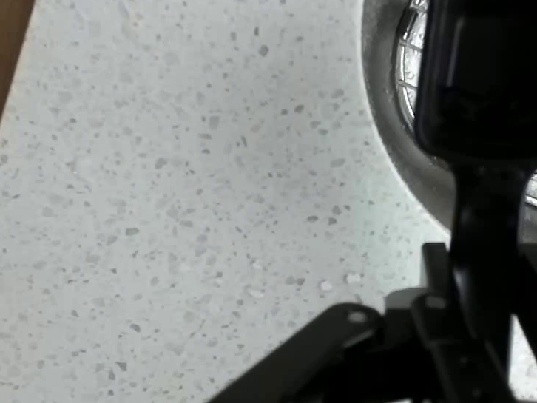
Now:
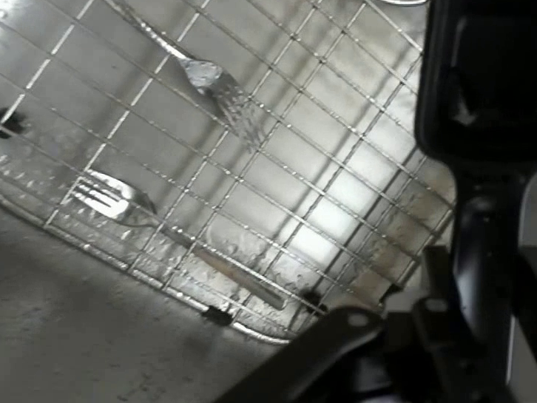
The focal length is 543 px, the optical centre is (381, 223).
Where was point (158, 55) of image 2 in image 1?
out of view
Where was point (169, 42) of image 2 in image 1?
out of view
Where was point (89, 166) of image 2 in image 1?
hidden
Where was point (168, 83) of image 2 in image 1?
out of view
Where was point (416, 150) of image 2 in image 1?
out of view
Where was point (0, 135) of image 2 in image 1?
hidden
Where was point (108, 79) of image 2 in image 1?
hidden
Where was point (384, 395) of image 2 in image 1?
on the gripper
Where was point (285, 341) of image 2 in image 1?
out of view
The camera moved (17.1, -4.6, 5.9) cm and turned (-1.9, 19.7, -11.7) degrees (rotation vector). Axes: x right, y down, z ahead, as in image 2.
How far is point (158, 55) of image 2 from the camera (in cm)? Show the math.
In image 1: out of view, so can't triangulate
Depth by eye ≈ 37.2 cm
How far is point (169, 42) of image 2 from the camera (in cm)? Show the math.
In image 1: out of view, so can't triangulate
Depth by eye ≈ 37.1 cm
